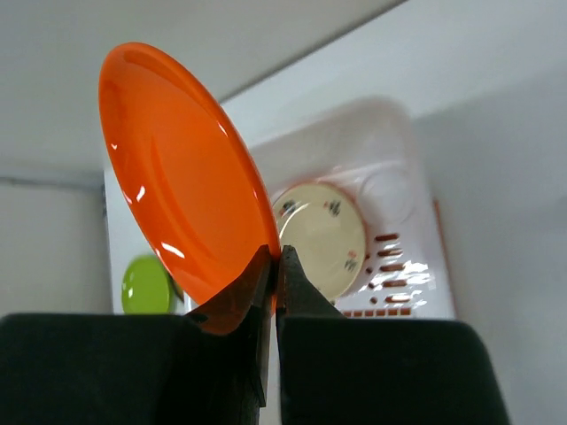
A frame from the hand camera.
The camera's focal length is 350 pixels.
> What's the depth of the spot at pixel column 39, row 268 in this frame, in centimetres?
71.2 centimetres
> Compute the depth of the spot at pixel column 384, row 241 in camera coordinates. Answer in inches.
16.5 inches
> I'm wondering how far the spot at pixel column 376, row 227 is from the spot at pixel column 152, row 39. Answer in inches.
14.5 inches
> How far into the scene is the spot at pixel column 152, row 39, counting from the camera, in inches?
17.2 inches
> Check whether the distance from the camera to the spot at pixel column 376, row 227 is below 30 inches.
yes
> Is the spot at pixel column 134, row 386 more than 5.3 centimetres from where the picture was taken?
no
